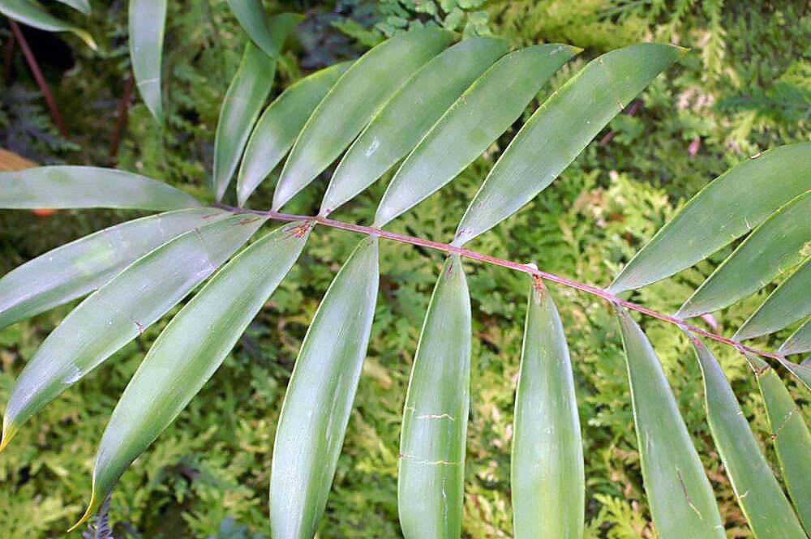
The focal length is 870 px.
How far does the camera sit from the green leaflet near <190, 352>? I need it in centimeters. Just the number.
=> 33.6
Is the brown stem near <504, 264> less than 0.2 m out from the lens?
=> Nope.
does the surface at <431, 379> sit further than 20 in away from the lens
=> Nope.
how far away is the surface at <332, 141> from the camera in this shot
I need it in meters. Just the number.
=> 0.383
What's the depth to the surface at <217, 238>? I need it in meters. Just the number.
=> 0.367
